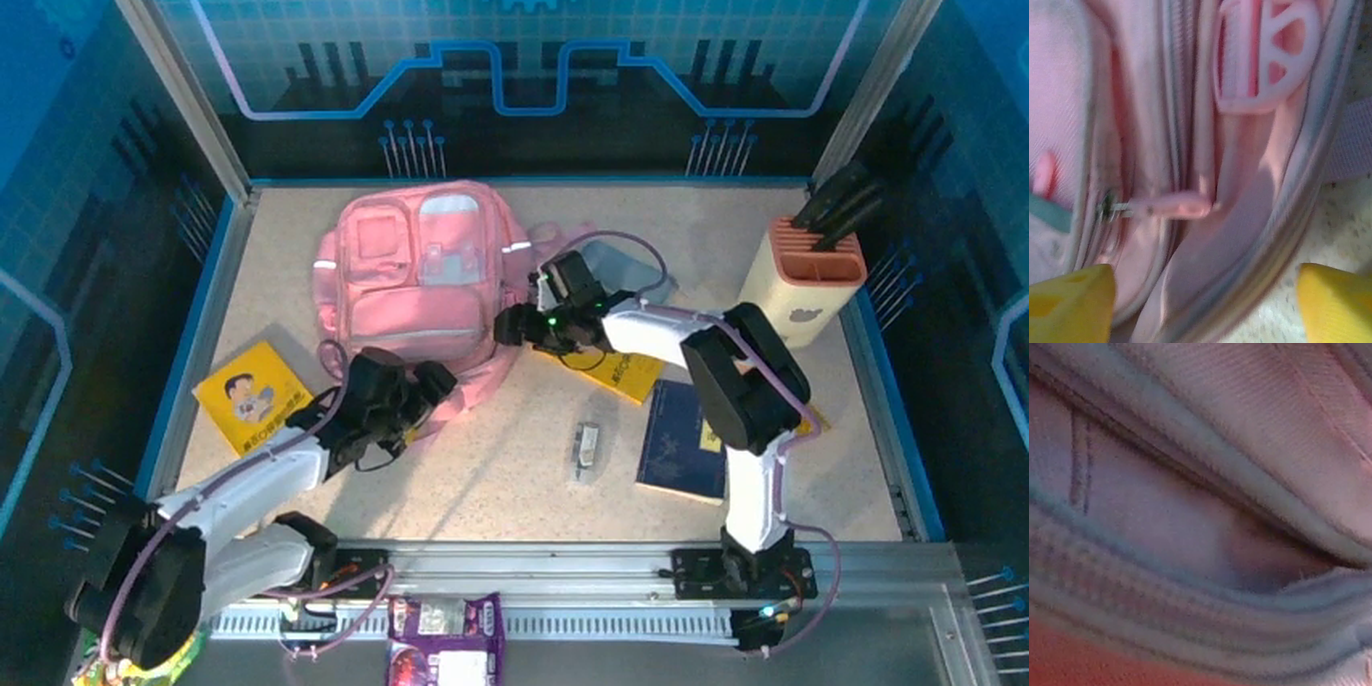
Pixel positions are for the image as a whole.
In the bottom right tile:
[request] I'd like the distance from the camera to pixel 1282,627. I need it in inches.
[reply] Around 3.9 inches.
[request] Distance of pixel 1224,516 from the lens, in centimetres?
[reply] It's 10.7 centimetres away.
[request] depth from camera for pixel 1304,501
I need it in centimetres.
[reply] Depth: 11.4 centimetres.
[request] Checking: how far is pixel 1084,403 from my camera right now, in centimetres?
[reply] Somewhere near 8.8 centimetres.
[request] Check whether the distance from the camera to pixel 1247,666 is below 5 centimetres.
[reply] no
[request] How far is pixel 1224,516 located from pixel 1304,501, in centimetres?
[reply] Roughly 1.8 centimetres.
